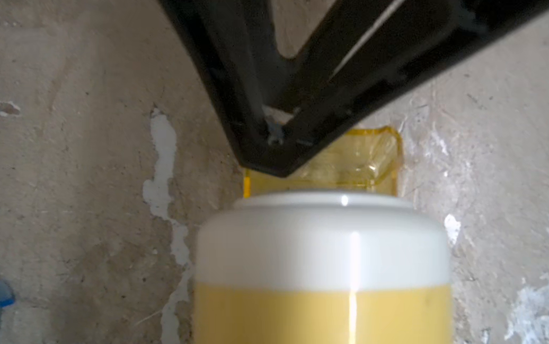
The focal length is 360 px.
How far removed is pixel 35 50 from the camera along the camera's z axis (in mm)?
168

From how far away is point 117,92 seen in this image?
158mm

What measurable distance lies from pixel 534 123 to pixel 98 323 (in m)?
0.18

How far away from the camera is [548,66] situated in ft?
0.45

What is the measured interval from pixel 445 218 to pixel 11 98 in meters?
0.18

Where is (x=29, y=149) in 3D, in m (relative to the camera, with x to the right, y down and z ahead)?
(-0.095, -0.007, 0.158)

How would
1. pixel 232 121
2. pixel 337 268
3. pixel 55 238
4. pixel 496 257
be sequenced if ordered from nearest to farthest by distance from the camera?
1. pixel 337 268
2. pixel 232 121
3. pixel 496 257
4. pixel 55 238

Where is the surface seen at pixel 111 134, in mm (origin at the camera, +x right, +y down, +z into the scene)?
(-64, -13, 155)

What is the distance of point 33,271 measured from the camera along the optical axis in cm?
14.6

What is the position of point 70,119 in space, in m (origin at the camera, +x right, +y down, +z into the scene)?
(-0.080, -0.019, 0.158)

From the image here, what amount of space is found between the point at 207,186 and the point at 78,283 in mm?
58

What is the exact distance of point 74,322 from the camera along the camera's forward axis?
0.14 metres

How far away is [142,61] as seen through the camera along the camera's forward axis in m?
0.16

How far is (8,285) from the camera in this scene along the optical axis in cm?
14.5

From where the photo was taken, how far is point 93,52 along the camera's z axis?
0.539ft

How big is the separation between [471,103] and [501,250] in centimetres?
5.6

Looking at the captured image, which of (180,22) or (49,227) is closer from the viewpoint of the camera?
(180,22)

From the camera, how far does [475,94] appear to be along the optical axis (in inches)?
5.42

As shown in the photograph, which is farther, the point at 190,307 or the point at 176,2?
the point at 190,307

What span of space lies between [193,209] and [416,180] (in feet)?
0.29

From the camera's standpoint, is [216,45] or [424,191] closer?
[216,45]

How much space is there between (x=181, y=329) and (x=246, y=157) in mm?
73

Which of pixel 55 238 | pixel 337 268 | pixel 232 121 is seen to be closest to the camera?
pixel 337 268
